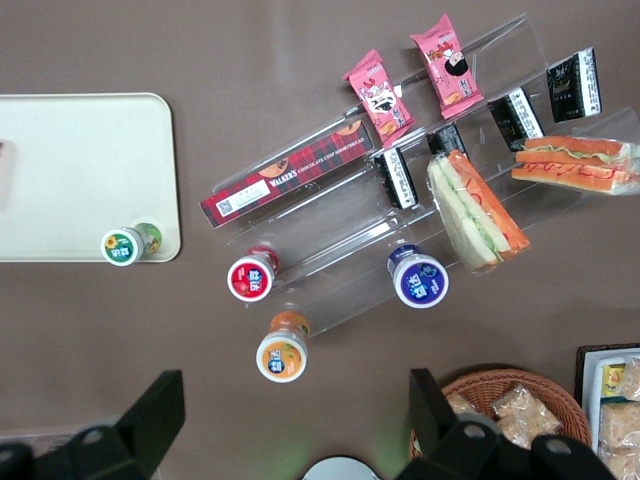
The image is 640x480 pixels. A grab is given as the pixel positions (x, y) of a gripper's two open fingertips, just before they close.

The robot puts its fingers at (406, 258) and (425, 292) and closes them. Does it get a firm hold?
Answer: No

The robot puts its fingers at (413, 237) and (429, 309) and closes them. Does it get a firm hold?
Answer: Yes

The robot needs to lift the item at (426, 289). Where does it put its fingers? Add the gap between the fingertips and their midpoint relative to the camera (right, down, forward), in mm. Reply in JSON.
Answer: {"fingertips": [[388, 295], [444, 254]], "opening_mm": 76, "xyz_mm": [101, 39, 427]}

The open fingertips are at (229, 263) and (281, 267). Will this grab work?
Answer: Yes

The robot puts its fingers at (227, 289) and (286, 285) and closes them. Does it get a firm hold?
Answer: Yes

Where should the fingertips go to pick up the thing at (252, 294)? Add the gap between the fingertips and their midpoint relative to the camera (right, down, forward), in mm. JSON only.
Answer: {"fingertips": [[231, 255], [279, 290]], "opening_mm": 75, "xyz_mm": [-88, 42, 494]}

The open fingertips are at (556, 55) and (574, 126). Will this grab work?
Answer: Yes

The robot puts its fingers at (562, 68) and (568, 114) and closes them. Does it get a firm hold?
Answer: No

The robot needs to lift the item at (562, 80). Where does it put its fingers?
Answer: [[561, 54], [580, 123]]

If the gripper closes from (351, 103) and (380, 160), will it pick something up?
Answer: No

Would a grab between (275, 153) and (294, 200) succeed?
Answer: Yes

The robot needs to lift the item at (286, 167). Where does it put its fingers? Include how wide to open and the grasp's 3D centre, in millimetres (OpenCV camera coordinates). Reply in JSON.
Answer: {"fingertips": [[277, 154], [298, 195]], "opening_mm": 62, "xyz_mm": [-50, -90, 530]}

